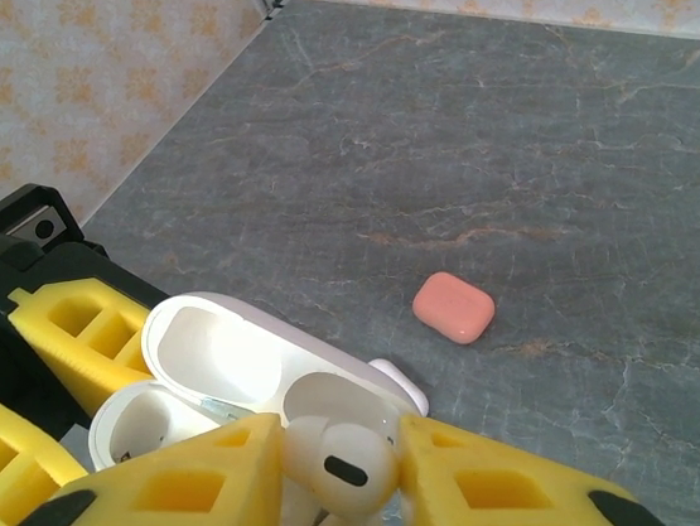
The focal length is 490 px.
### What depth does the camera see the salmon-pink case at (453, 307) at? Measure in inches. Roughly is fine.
About 15 in.

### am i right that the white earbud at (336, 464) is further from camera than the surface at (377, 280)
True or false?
False

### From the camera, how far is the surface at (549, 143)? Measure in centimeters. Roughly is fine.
It's roughly 45 cm from the lens.

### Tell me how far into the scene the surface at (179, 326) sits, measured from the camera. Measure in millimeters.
The depth is 98 mm.

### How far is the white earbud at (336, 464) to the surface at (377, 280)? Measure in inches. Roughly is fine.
Roughly 14 in.

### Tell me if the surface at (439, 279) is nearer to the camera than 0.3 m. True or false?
False

